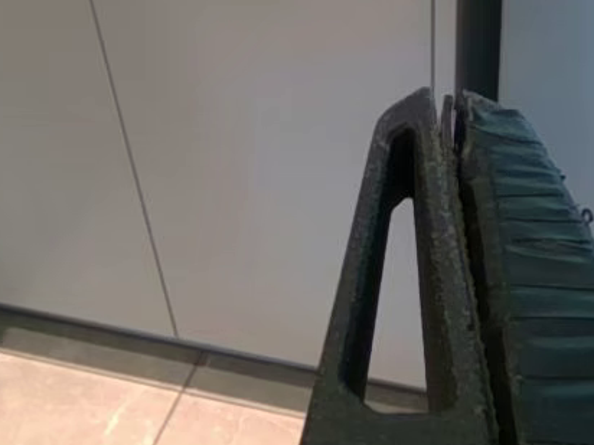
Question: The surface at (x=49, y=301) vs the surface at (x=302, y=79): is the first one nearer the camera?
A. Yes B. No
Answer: B.

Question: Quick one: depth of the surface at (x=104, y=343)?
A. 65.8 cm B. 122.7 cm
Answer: B.

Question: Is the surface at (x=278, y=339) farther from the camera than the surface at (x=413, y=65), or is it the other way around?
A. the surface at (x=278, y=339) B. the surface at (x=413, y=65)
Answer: A.

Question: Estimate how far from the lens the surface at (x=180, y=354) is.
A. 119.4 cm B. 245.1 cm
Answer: A.

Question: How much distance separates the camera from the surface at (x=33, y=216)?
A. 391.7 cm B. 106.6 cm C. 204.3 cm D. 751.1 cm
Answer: B.

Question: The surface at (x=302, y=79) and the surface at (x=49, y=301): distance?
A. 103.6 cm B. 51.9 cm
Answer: B.

